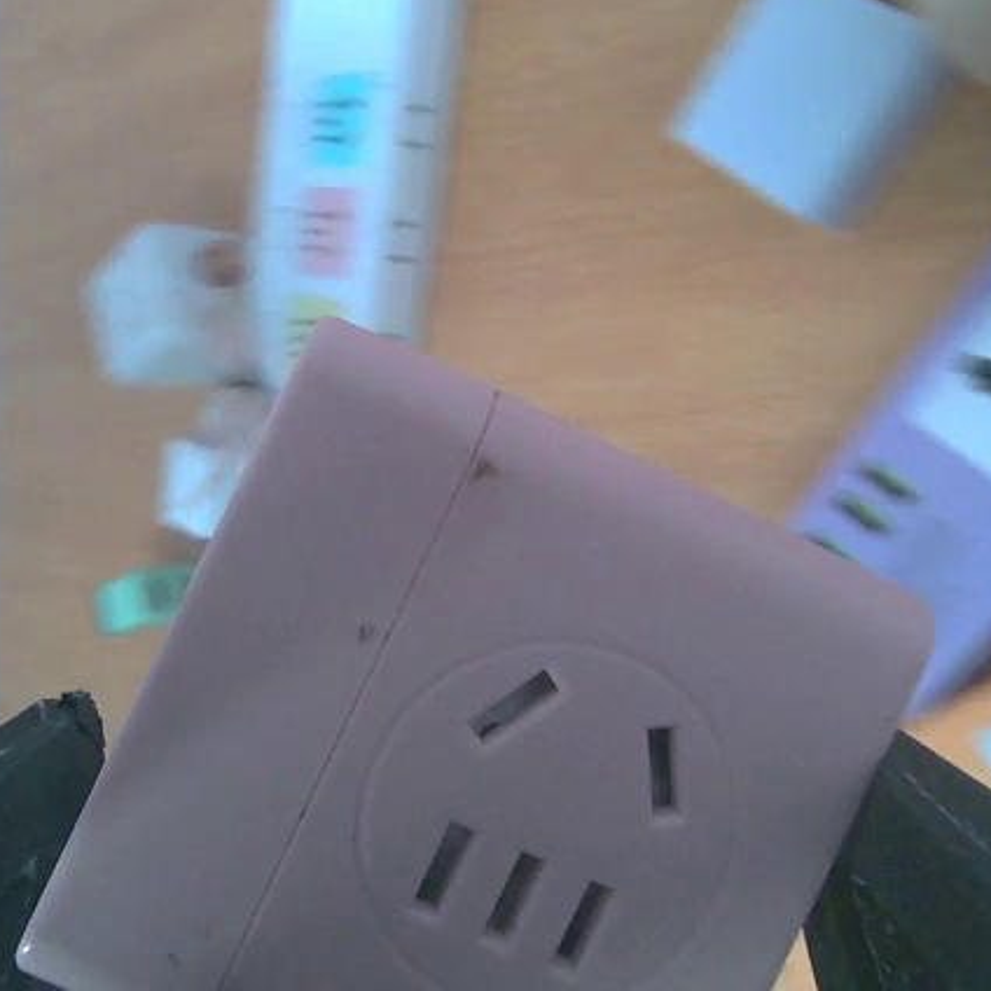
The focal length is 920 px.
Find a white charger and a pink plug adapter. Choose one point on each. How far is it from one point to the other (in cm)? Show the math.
White charger: pixel (819, 89), depth ~ 22.1 cm
Pink plug adapter: pixel (503, 711), depth ~ 7.7 cm
Gap across the image ~ 13.6 cm
Depth gap = 22.1 - 7.7 = 14.4 cm
Distance = sqrt(gap across the image**2 + depth gap**2) = sqrt(13.6**2 + 14.4**2) = 19.8 cm
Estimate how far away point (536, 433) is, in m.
0.08
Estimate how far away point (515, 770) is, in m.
0.08
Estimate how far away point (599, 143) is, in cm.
29.8
